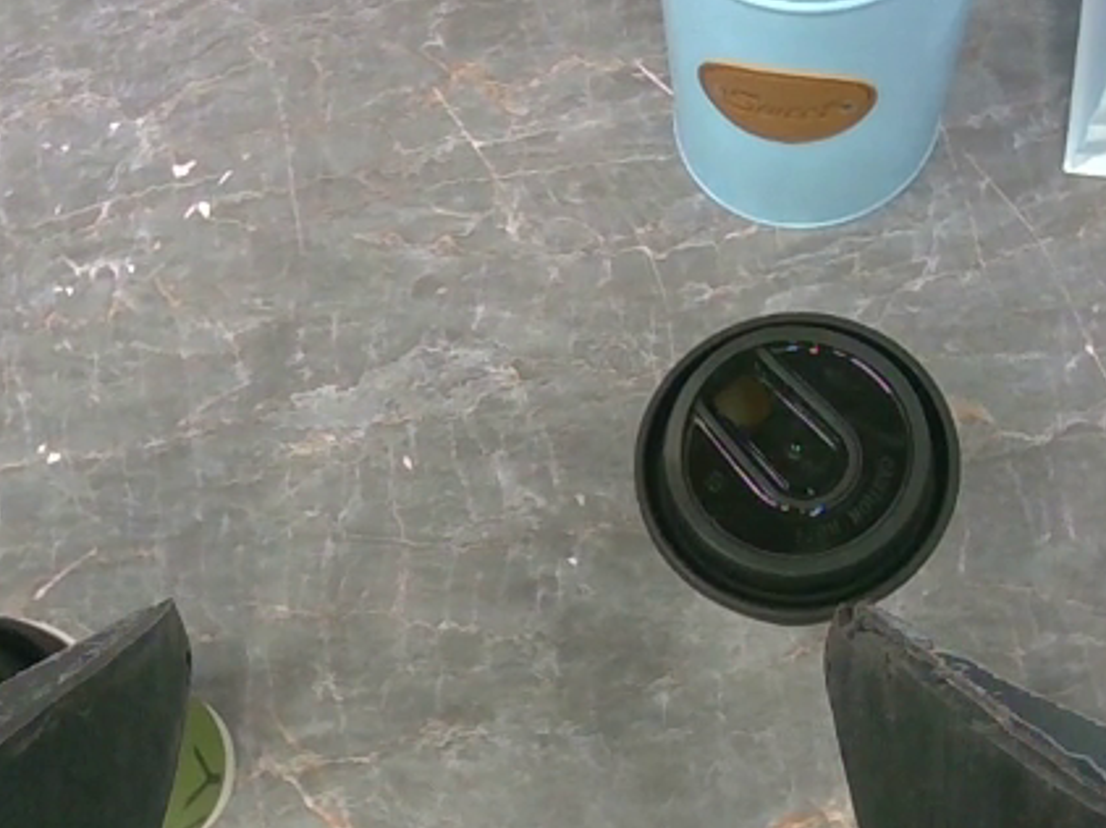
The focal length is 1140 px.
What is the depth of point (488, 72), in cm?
49.8
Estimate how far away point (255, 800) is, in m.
0.44
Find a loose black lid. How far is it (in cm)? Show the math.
Location: (798, 467)
Opposite edges: (635, 469), (957, 469)
Size in the image = 957 - 635 = 322 px
True size ~ 8.8 cm
Depth = focal length * true size / size in the image = 1140 * 8.8 / 322 = 31.2 cm
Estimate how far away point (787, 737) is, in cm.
40.6
